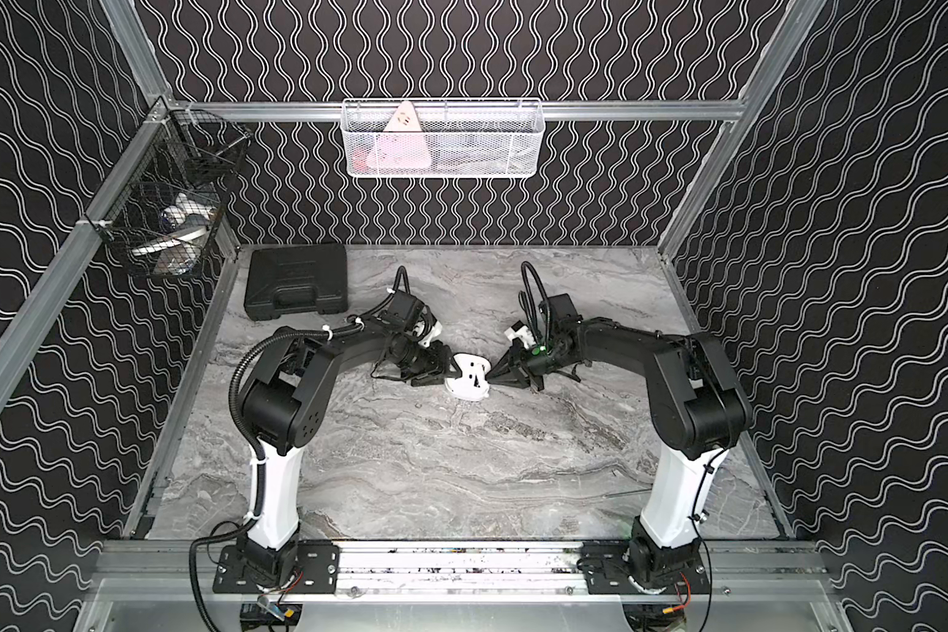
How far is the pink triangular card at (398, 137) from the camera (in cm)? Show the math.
Edge pixels: (398, 105), (398, 169)
Actual size ≈ 12.2 cm
Size in pixels = 169 − 105 = 64 px
Focal length ≈ 460 px
Depth = focal length × actual size / size in pixels = 460 × 12.2 / 64 = 87.7 cm
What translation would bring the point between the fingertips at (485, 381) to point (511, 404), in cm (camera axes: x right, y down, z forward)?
5.5, 5.1, 1.4
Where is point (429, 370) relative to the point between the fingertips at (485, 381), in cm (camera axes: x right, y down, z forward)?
-11.6, -3.3, -6.5
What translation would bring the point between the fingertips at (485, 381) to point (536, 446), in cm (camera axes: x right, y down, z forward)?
9.3, 12.0, -4.0
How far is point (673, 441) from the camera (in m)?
0.544
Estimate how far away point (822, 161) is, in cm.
77.2
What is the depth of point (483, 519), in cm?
81.2
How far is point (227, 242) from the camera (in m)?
1.230
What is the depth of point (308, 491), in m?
0.842
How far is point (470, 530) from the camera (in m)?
0.802
